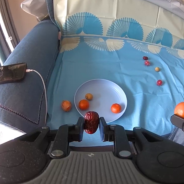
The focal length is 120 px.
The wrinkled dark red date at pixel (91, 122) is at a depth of 14cm.
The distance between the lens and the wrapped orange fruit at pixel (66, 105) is 39cm.
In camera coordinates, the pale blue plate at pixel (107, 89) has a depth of 47cm.
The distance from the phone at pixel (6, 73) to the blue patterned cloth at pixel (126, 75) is 51cm.
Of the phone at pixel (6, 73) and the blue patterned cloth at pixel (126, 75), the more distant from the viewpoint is the blue patterned cloth.
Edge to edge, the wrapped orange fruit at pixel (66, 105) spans 4cm.
